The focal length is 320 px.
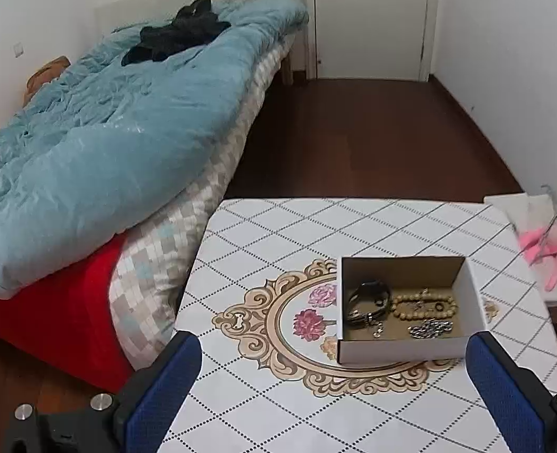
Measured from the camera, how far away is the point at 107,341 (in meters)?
0.455

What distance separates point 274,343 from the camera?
0.405 m

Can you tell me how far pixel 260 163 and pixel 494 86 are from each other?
1.220m

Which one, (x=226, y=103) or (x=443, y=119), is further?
(x=443, y=119)

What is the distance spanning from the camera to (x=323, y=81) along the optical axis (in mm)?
2214

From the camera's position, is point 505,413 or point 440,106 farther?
point 440,106

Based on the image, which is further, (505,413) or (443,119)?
(443,119)

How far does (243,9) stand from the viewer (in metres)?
1.535

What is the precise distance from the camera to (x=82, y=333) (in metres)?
0.468

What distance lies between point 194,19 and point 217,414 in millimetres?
1626

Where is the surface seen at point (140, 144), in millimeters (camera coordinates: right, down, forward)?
(-255, -147, 536)

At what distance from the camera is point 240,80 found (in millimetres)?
856

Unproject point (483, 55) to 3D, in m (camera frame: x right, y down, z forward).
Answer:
(1.014, -0.914, 1.247)

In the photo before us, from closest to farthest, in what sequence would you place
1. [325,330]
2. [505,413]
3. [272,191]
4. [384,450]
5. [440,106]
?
[505,413] → [384,450] → [325,330] → [272,191] → [440,106]

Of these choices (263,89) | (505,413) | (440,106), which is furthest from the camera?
(440,106)

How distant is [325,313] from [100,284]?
1.141ft

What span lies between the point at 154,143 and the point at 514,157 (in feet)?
4.539

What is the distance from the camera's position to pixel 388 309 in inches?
16.28

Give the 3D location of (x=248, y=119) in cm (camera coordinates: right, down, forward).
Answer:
(-9.7, -31.6, 92.4)

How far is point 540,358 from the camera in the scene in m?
0.310

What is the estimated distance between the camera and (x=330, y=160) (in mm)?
1458

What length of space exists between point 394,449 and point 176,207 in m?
0.533

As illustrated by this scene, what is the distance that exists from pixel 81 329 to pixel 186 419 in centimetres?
26.5
